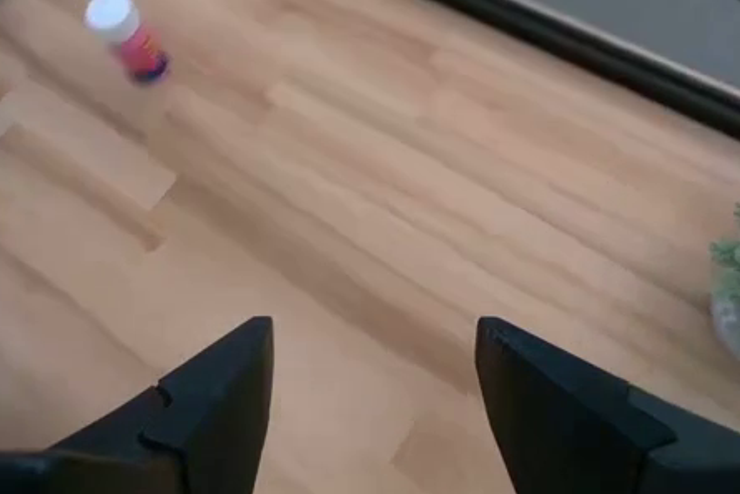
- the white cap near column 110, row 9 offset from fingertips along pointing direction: 36.7 cm
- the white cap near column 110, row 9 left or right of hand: Left
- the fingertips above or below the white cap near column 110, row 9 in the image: Below
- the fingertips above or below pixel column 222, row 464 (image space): Above
